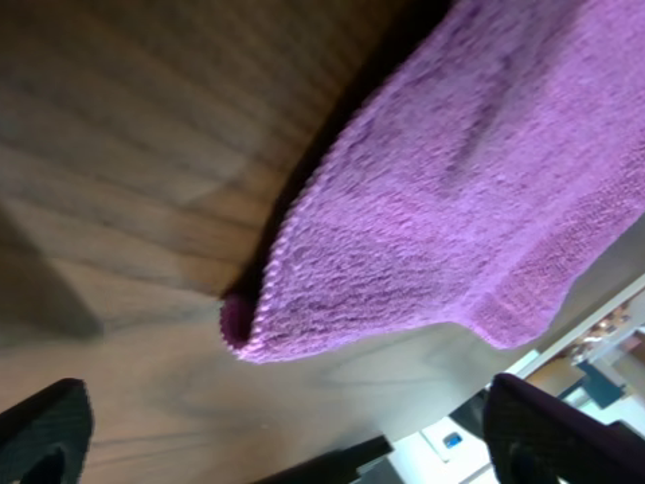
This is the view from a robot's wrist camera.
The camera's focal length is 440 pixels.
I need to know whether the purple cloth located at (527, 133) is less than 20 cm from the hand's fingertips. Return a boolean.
true
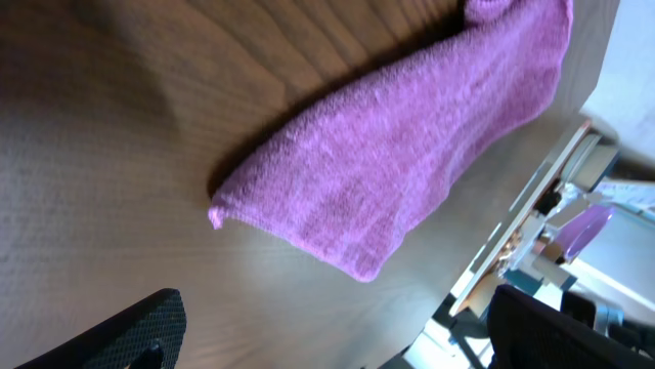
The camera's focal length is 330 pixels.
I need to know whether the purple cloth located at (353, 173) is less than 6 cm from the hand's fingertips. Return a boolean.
false
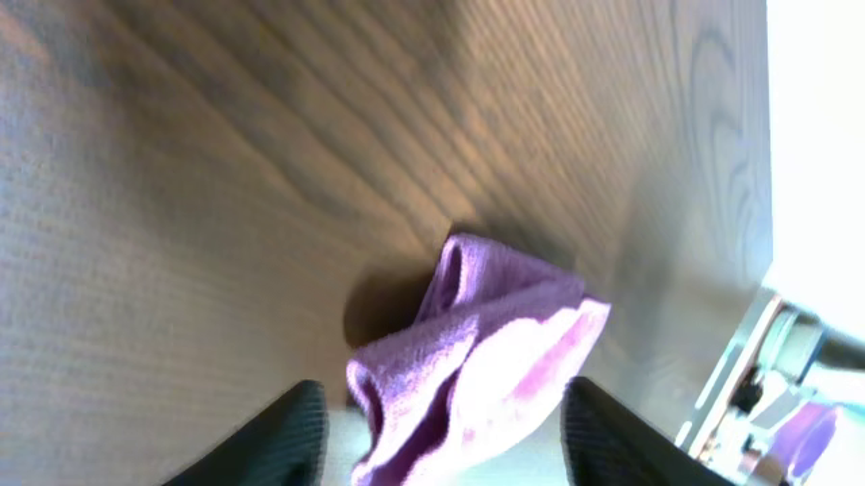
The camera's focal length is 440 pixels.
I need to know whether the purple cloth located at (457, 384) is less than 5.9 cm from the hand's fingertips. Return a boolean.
false
